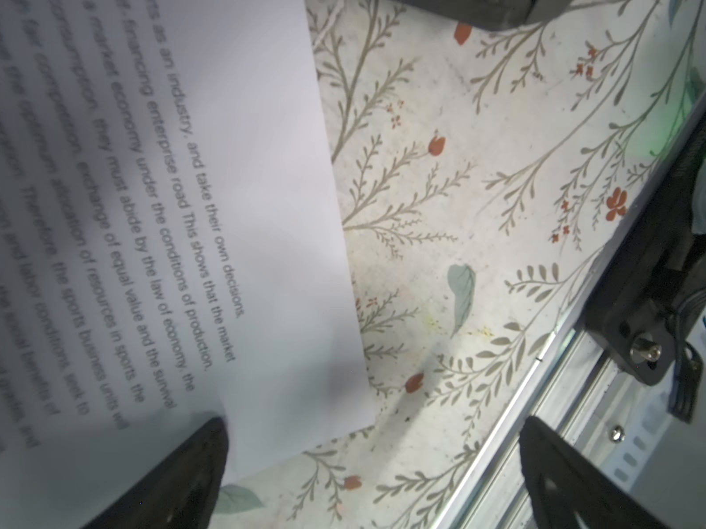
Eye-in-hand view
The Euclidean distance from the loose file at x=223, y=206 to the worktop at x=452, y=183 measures 8cm.
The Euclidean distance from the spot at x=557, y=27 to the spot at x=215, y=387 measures 17cm.
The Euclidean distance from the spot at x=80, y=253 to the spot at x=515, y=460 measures 19cm.
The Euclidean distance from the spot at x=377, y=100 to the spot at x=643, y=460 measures 25cm.
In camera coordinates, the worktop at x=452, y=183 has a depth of 11cm.
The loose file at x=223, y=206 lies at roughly 9cm from the camera.
